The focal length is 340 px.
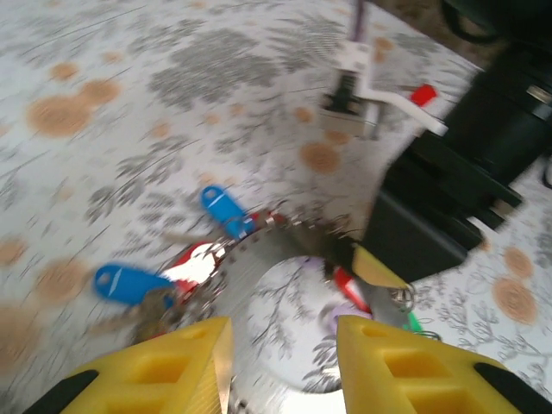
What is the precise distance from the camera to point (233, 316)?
0.21 m

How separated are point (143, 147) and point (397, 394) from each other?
0.26 metres

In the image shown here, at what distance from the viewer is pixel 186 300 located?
21.1cm

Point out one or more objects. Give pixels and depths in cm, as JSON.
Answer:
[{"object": "keys", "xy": [194, 261], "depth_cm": 22.9}]

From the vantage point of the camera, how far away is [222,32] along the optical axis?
387 millimetres

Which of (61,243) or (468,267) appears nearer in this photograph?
(61,243)

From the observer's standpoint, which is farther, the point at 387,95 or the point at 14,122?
the point at 14,122

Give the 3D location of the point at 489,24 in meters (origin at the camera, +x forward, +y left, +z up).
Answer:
(0.158, -0.100, 0.087)

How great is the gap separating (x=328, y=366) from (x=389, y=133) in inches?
9.69

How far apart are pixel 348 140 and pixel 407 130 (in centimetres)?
8.0

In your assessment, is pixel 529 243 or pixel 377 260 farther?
pixel 529 243

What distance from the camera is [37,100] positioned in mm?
272

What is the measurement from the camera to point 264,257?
0.24 m

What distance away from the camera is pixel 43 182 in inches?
9.24

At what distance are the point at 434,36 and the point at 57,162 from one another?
536 millimetres

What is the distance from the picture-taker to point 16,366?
0.575 feet

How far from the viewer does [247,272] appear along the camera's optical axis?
23.3 cm

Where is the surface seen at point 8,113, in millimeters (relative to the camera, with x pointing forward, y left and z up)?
(259, 211, 73)
